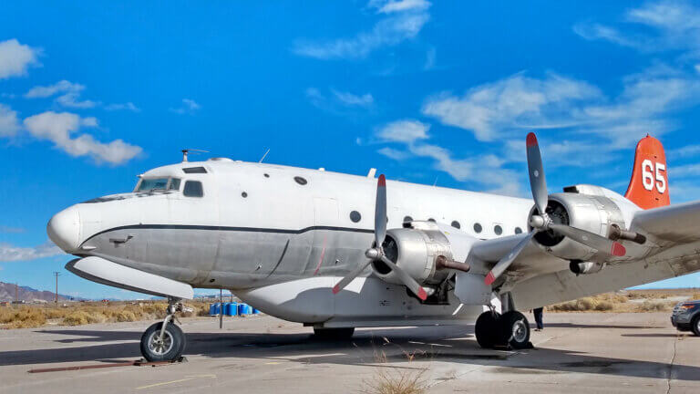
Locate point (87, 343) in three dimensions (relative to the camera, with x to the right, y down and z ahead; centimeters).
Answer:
(-699, 389, 1619)

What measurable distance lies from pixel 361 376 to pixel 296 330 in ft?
40.7

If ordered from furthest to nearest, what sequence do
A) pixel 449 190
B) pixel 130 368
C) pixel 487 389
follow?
pixel 449 190 > pixel 130 368 > pixel 487 389

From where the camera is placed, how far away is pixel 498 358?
10.7 metres

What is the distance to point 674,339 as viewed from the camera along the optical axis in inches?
575

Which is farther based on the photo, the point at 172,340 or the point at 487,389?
the point at 172,340

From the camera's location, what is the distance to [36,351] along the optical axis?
1378 centimetres

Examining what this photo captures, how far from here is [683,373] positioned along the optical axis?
28.2ft

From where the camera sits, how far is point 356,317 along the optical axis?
12.6 meters

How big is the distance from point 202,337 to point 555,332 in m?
9.99

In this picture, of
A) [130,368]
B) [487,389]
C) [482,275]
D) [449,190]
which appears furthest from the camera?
[449,190]

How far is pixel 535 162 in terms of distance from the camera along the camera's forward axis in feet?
33.4

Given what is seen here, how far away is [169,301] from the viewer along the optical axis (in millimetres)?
10688

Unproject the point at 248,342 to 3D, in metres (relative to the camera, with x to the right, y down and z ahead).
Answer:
(-2.56, 3.66, 15.32)

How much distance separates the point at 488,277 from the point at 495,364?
1.73 m

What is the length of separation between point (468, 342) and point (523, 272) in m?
3.18

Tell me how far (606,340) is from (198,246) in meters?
9.84

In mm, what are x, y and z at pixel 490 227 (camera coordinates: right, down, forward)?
(3388, 735, 14648)

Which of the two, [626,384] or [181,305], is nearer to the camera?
[626,384]

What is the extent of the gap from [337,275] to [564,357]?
4611 mm

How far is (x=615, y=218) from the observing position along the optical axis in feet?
32.0

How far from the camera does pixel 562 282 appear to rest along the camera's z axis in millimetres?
13219
